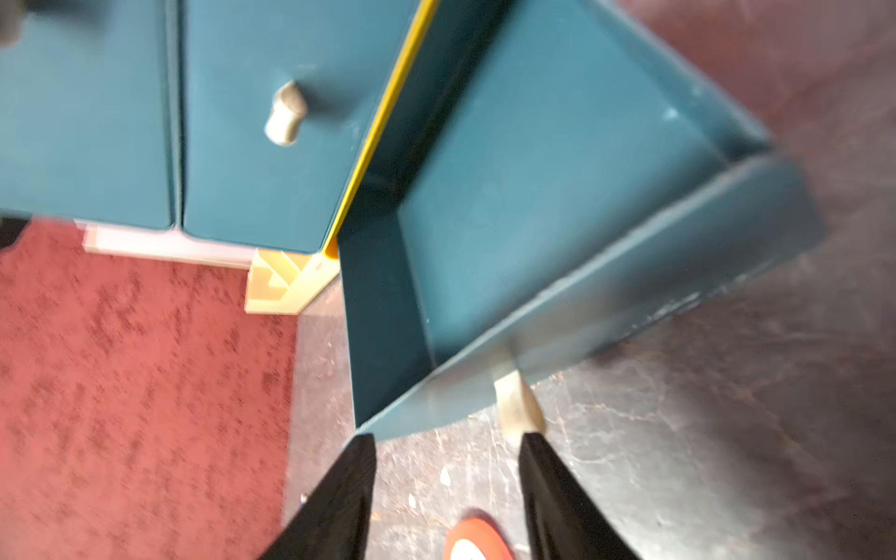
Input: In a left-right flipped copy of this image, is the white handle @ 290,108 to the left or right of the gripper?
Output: right
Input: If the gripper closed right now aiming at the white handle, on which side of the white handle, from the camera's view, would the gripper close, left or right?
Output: right
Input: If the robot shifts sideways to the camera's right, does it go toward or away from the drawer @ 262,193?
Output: away from
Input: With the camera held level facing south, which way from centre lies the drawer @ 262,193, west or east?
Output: east
